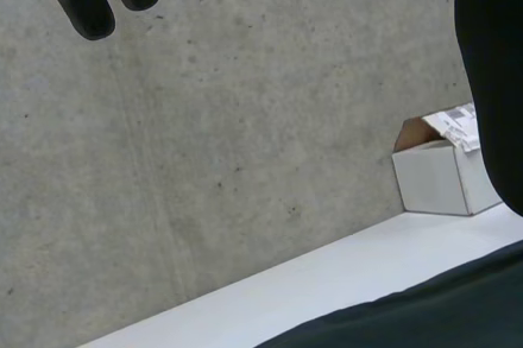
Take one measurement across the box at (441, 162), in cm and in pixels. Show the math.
True size ≈ 16.7 cm
Endpoints: (428, 115), (455, 214)
Size in the image = √((455 - 428)² + (214 - 115)²) = 103 px
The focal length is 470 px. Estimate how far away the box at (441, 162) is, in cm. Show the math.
Depth = focal length · true size / size in the image = 470 · 16.7 / 103 = 76.2 cm
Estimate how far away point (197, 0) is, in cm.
73.9
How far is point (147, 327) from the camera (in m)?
0.62
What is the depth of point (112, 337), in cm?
61.8
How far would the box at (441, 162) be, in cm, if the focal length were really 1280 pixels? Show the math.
Depth = focal length · true size / size in the image = 1280 · 16.7 / 103 = 207.5 cm
